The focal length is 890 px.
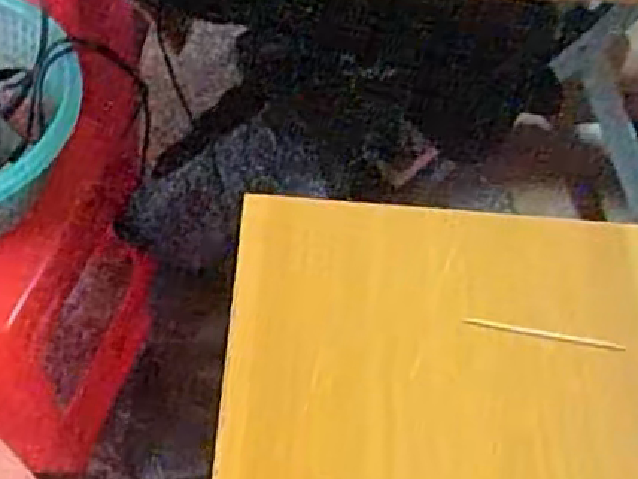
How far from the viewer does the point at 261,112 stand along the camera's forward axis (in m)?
0.849

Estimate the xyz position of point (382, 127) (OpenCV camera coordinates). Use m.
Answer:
(0.061, -0.108, 0.859)

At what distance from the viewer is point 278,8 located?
76.6 centimetres

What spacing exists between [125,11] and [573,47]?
0.391 metres

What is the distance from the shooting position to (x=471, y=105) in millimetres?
831

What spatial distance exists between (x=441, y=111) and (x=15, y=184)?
41.6 cm

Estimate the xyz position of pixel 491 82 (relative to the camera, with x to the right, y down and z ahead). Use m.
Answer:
(0.155, -0.142, 0.809)

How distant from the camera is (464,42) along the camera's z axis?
30.66 inches

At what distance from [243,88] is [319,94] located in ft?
0.235

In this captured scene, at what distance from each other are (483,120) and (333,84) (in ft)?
0.480

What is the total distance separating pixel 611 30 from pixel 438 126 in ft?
0.587

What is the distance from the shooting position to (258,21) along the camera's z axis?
779mm

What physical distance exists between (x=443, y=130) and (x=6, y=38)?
0.411 m

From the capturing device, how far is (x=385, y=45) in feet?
2.597

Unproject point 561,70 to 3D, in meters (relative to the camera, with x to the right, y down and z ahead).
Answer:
(0.212, -0.149, 0.791)

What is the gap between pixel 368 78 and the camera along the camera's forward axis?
822 millimetres

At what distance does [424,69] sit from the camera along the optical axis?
80.6 cm

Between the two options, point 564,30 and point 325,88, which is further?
point 325,88

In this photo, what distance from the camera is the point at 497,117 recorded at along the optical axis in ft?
2.761
